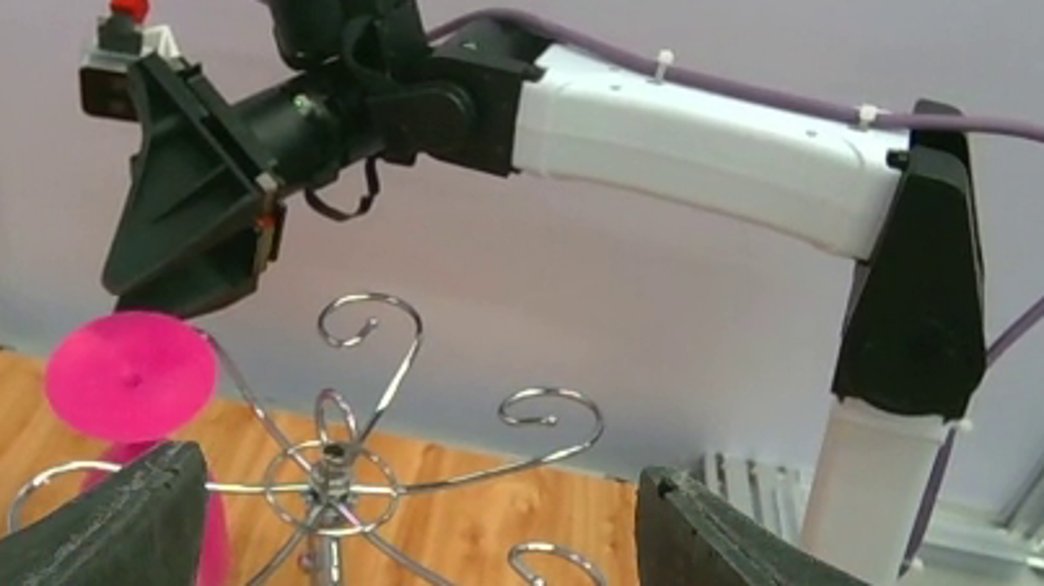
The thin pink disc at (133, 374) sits 17.8 in from the camera.
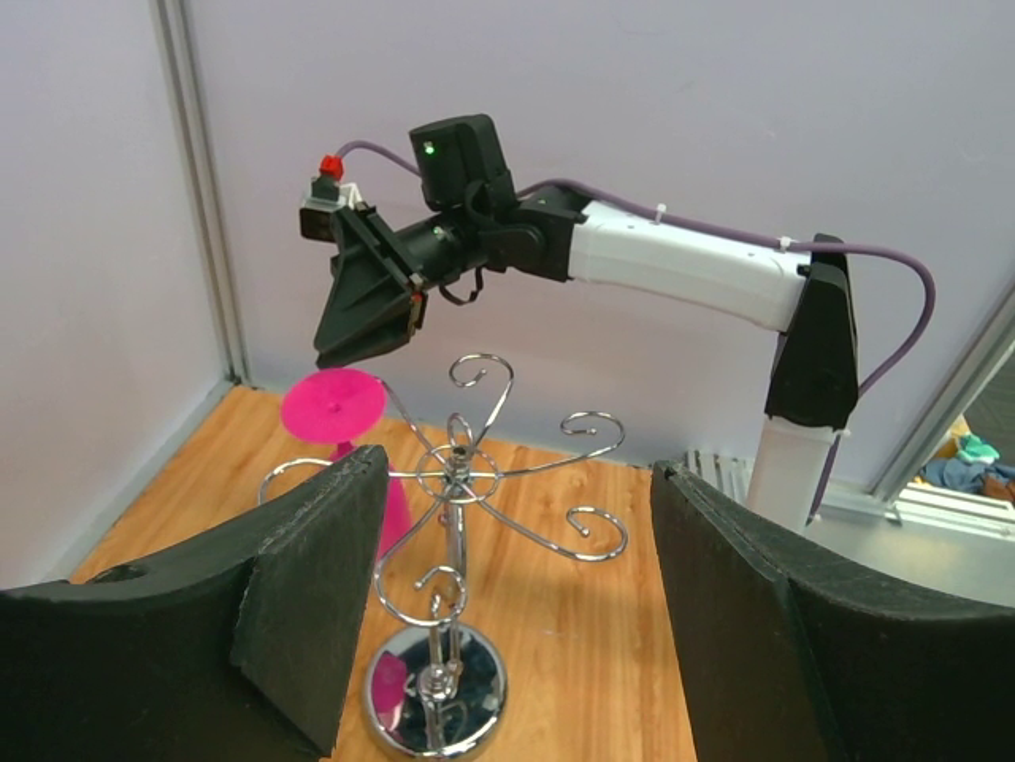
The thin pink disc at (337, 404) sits 17.7 in from the camera.
